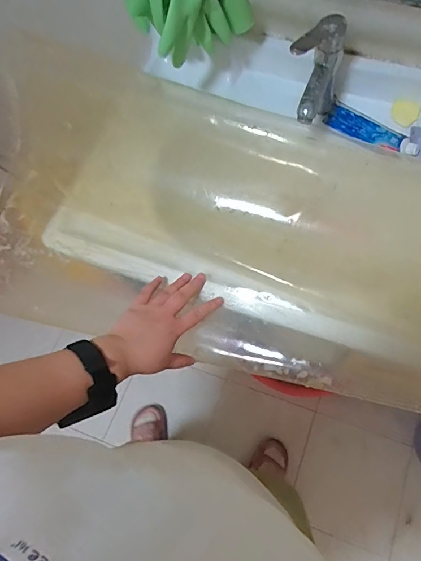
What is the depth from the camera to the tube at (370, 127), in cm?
65.8
